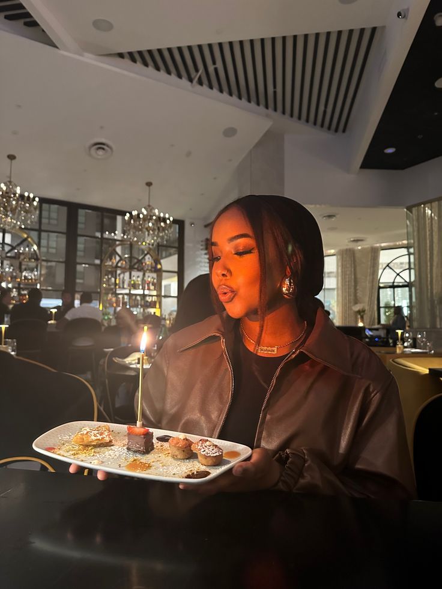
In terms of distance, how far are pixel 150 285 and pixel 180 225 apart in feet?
6.85

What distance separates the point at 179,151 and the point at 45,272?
4085mm

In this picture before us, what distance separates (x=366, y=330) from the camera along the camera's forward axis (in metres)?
9.32

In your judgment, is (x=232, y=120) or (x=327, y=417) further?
(x=232, y=120)

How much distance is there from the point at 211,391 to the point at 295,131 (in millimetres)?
6695

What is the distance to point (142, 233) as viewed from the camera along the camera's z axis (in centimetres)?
755

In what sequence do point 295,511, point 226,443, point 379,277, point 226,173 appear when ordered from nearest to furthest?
point 295,511 < point 226,443 < point 226,173 < point 379,277

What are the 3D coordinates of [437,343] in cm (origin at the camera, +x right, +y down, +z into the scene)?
(353, 79, 675)

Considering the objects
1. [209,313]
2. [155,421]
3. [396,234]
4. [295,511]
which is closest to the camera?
[295,511]

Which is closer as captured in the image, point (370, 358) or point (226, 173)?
point (370, 358)

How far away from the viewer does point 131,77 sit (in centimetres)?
523

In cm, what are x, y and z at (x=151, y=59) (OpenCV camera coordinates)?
(-89, -300, 530)

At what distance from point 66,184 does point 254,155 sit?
12.0 ft

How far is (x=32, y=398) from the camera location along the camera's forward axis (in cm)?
122

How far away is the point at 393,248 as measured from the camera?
12.5 meters

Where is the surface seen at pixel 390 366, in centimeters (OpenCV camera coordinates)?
(112, 48, 274)

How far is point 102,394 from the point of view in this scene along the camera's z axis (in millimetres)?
3727

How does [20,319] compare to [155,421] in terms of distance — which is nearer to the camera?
[155,421]

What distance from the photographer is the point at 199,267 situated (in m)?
10.0

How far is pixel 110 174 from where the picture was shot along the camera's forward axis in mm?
7598

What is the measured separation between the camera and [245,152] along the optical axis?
7.01 metres

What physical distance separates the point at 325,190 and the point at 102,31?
395 cm

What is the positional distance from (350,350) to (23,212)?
6610 mm
